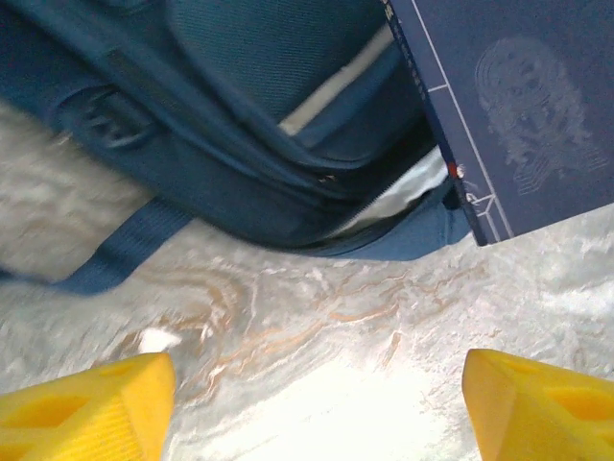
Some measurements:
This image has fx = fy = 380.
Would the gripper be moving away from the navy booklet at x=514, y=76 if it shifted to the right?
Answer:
No
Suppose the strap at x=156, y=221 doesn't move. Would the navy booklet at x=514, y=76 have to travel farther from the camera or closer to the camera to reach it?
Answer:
Farther
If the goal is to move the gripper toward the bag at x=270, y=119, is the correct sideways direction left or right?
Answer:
Left
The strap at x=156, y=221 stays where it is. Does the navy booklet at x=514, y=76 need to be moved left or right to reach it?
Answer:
Left
